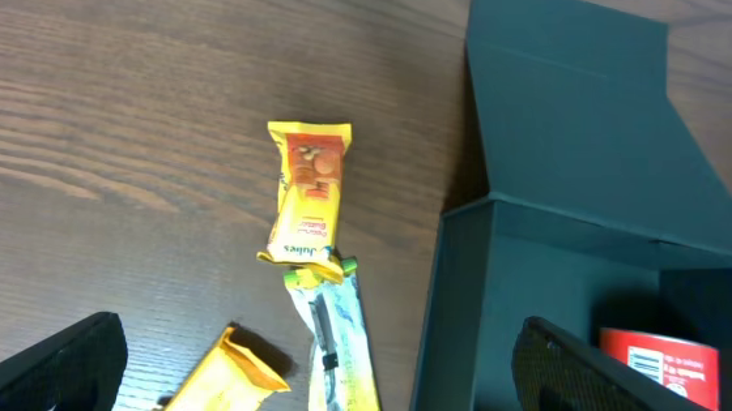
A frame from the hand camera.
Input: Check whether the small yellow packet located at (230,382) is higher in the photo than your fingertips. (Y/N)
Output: N
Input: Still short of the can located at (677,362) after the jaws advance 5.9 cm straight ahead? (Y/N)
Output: Y
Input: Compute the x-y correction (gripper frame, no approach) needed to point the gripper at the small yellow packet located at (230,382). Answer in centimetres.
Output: left 5.7 cm; down 16.7 cm
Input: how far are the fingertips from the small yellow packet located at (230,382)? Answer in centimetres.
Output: roughly 21.5 cm
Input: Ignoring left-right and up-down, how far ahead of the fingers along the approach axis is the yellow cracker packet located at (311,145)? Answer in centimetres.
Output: roughly 23.0 cm
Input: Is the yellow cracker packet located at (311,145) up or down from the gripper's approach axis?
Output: down
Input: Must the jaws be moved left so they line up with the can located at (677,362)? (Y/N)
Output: N
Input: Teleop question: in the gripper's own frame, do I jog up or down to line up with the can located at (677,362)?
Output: down
